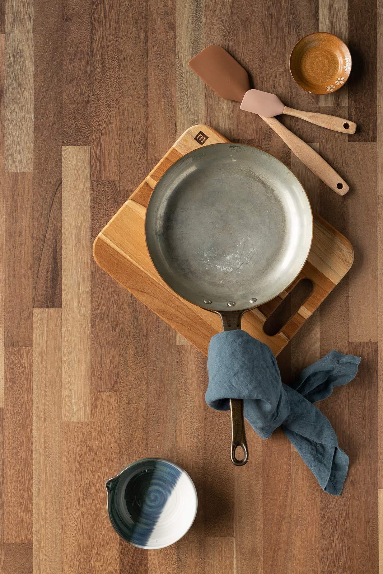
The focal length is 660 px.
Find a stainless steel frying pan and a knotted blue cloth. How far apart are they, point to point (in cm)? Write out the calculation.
Stainless steel frying pan: pixel (228, 235), depth: about 97.4 cm
Knotted blue cloth: pixel (282, 400), depth: about 96.4 cm
Gap in the image plane: about 25.2 cm
Depth gap = 97.4 - 96.4 = 1.0 cm
Total distance = sqrt(gap in the image plane^2 + depth gap^2) = sqrt(25.2^2 + 1.0^2) = 25.2 cm
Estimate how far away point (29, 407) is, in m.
1.058
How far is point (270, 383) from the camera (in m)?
0.936
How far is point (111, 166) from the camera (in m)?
1.047
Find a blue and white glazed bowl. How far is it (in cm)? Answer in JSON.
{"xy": [152, 503], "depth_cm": 103.3}
